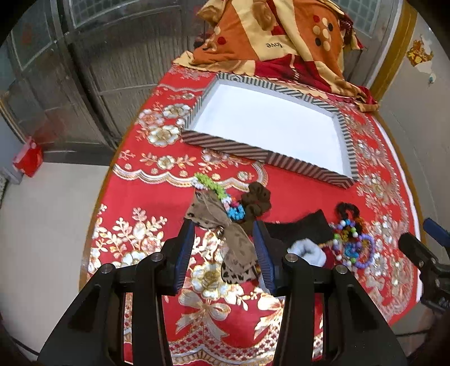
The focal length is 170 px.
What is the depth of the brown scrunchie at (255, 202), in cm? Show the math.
True size ≈ 3.5 cm
Edge pixels: (240, 199), (261, 214)
Apparent size = √((261 − 240)² + (214 − 199)²) = 26 px
Distance = focal length × true size / apparent size = 170 × 3.5 / 26 = 22.9 cm
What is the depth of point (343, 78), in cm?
44.9
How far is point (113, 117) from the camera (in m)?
0.98
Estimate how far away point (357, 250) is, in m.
0.20
